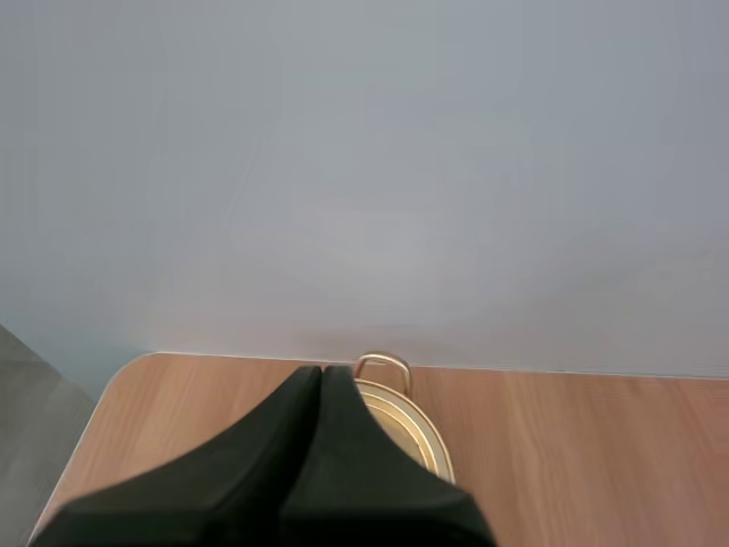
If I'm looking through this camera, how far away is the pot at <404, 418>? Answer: 36.7 centimetres.
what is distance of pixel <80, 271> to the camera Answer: 38.7 centimetres.
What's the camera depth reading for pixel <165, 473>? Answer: 6.4 centimetres.
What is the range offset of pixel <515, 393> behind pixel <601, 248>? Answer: 12.3 centimetres.
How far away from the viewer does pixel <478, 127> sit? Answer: 26.3 centimetres.
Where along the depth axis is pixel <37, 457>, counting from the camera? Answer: 107.0 centimetres.
